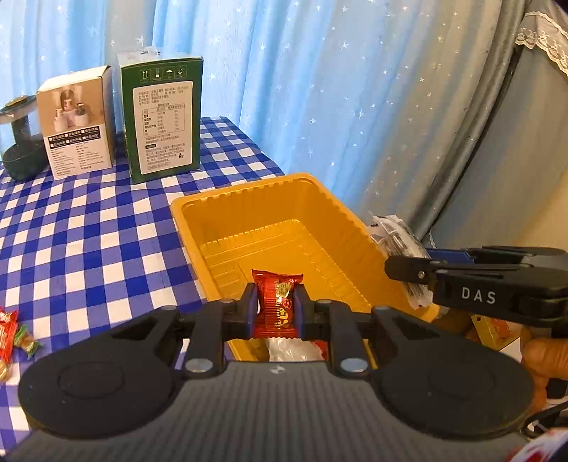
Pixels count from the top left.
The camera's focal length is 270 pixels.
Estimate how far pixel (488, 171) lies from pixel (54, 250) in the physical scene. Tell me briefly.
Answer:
The distance is about 1276 millimeters.
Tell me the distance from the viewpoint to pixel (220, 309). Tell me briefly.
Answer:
93 millimeters from the camera.
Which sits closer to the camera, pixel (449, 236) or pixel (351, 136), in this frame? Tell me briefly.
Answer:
Pixel (351, 136) is nearer the lens.
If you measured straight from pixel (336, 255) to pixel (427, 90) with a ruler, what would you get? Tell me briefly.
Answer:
Close to 863 millimeters.
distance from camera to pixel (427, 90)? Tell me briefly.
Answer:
Roughly 798 millimeters.
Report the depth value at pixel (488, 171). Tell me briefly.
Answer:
Estimated at 782 millimeters.
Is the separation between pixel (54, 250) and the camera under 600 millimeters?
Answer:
Yes.
